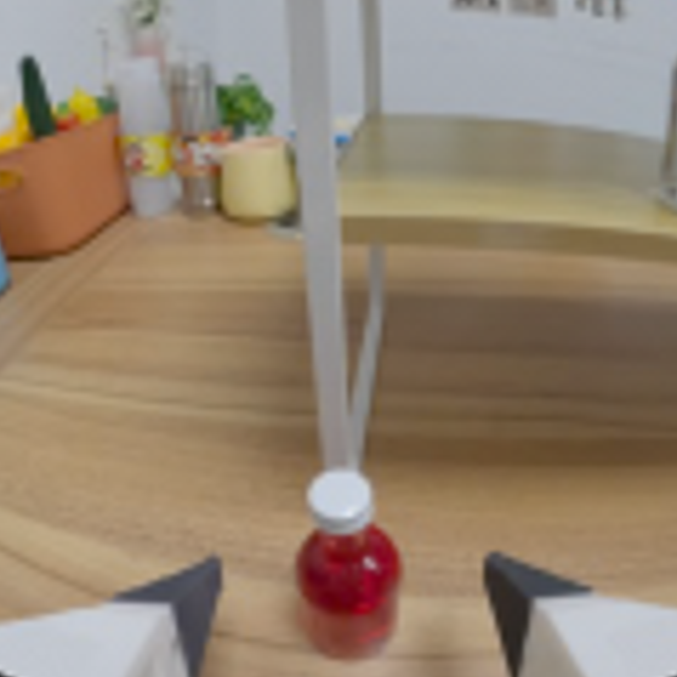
Compared with the shelf at pixel (617, 213), the yellow cup at pixel (258, 179) is farther from the lens by 39.4 cm.
In camera coordinates, the orange pot at pixel (54, 184) has a depth of 49.2 cm.
Depth comparison of the white post at pixel (327, 116) and the surface at (36, 554): the farther is the surface at (36, 554).
